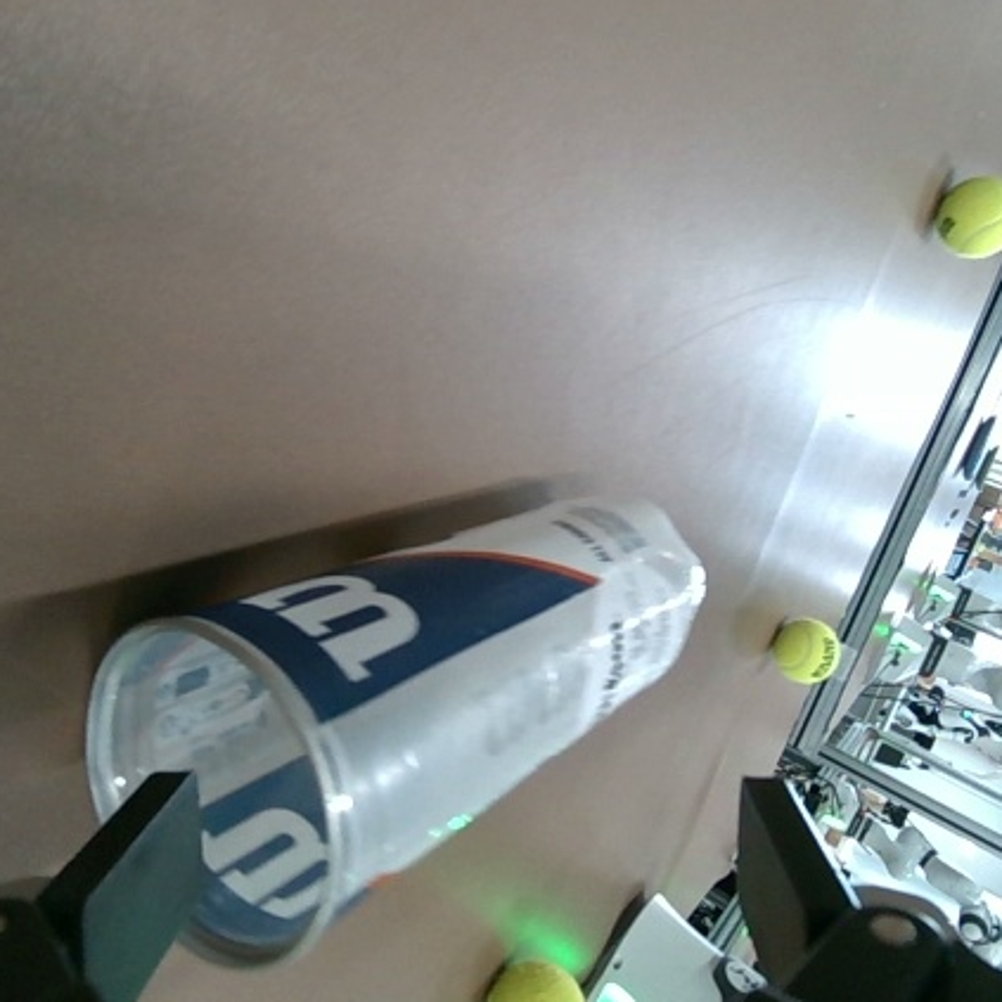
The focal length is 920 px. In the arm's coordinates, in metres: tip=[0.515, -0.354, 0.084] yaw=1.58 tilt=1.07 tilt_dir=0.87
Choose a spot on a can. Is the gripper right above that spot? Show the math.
Can: at (347, 709)
Going straight down, the gripper lands at: (303, 717)
Gap right in the image ≈ 0.008 m
Gap up in the image ≈ -0.005 m
Image right, in the arm's axes = (cos(yaw), sin(yaw)) = (cos(1.58), sin(1.58)) = (-0.009, 1.000)
Image up, in the arm's axes = (-sin(yaw), cos(yaw)) = (-1.000, -0.009)
Move = gap right * image right + gap up * image up = 0.008 * (-0.009, 1.000) + (-0.005) * (-1.000, -0.009) = (0.005, 0.008) m
Goal = tip + move = (0.515, -0.354) + (0.005, 0.008) = (0.520, -0.346) m
Length of the move = sqrt(0.005^2 + 0.008^2) = 0.009 m
Lined up (within 0.02 m)? 0.009 < 0.02, so yes
